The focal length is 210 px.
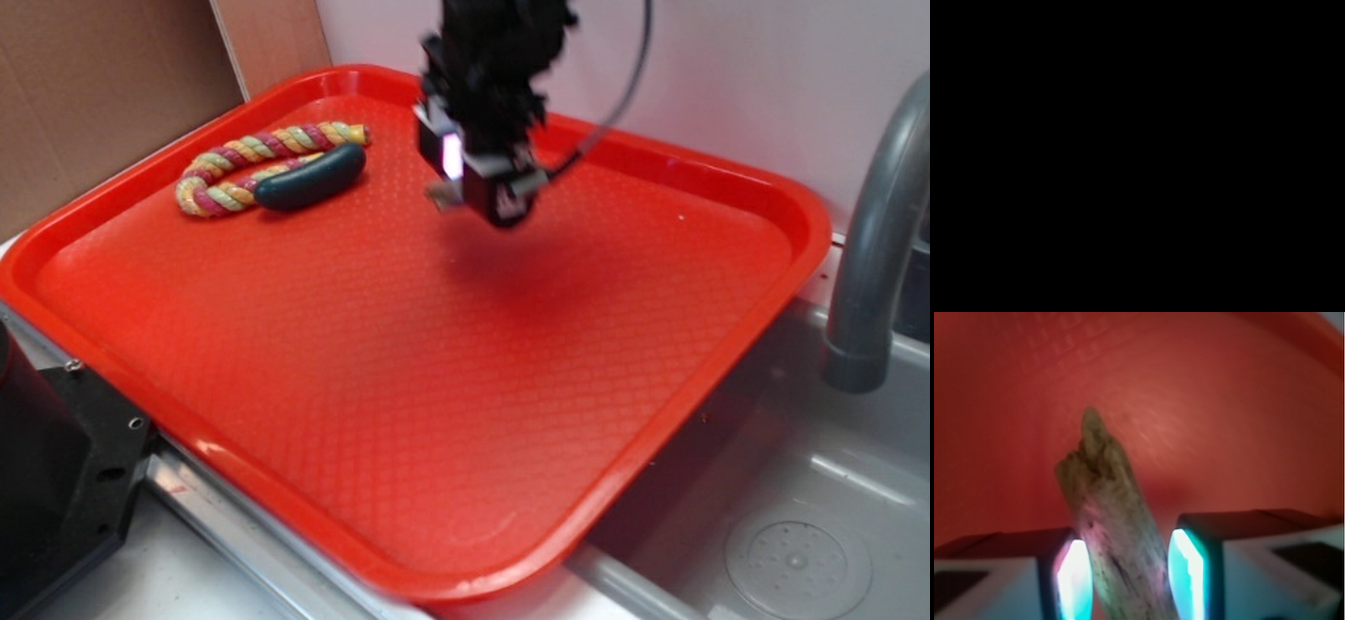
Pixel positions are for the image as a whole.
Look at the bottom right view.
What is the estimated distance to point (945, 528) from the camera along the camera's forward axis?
5.17 inches

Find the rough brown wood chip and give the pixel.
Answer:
(1117,536)
